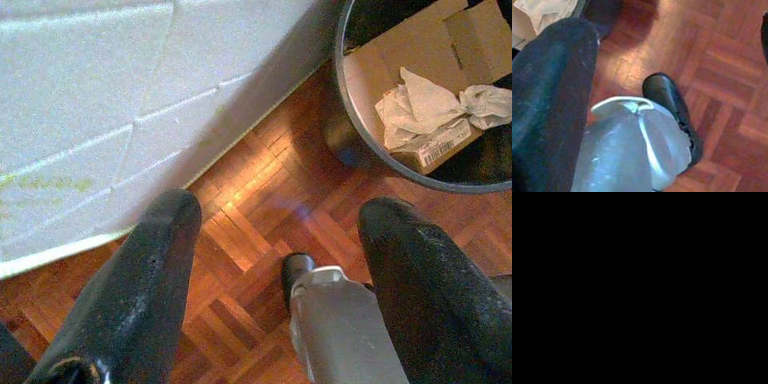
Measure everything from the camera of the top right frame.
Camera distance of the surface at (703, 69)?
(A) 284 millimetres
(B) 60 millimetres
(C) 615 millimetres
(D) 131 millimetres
(C) 615 millimetres
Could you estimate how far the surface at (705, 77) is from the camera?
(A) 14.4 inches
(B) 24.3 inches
(B) 24.3 inches
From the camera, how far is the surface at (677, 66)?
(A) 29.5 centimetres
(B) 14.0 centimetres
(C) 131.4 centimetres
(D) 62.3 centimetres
(D) 62.3 centimetres
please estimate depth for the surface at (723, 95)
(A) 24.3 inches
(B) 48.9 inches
(A) 24.3 inches
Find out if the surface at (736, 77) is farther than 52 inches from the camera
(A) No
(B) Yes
(A) No
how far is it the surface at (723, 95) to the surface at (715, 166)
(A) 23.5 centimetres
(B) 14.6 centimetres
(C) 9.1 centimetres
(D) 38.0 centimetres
(B) 14.6 centimetres
